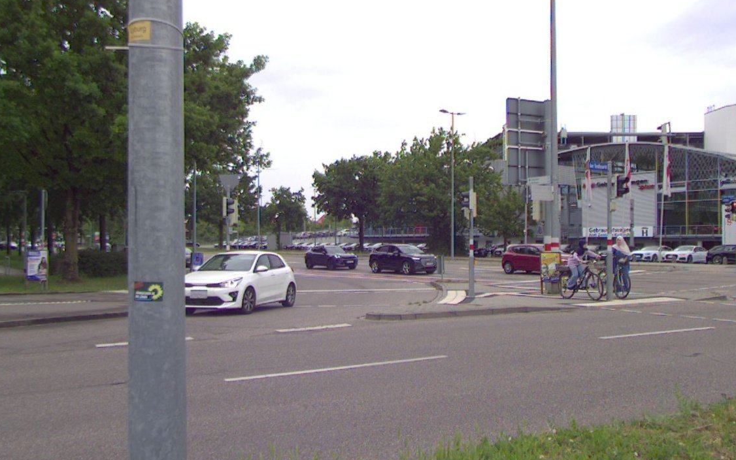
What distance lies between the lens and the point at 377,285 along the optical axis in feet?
76.8

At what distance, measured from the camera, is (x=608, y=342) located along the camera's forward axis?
30.2 feet

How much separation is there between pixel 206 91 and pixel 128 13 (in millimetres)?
24390

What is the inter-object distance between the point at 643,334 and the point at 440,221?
187 ft

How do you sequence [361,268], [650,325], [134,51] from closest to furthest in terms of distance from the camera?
1. [134,51]
2. [650,325]
3. [361,268]

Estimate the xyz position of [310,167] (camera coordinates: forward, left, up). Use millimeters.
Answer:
(72459, 6518, 6797)

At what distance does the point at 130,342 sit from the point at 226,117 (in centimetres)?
1723

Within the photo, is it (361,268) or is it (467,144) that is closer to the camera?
(361,268)

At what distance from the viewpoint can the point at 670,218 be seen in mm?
66532

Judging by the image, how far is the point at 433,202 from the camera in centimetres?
6532

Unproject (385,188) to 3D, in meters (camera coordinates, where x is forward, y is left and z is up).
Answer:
(64.69, -1.73, 4.02)

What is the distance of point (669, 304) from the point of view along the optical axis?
14.9 metres

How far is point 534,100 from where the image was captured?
886 inches

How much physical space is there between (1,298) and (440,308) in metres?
10.8

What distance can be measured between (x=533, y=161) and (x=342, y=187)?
49625mm

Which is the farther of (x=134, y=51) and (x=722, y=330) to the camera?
(x=722, y=330)

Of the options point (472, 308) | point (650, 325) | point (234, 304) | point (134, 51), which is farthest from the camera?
point (234, 304)

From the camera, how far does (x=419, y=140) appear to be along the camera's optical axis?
6664 centimetres

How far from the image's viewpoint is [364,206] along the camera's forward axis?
77142 millimetres

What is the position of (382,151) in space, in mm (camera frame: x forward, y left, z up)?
(74632, -1552, 8733)

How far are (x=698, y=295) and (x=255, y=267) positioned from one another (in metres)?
11.6

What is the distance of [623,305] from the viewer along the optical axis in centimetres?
1454

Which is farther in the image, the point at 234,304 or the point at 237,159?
the point at 237,159
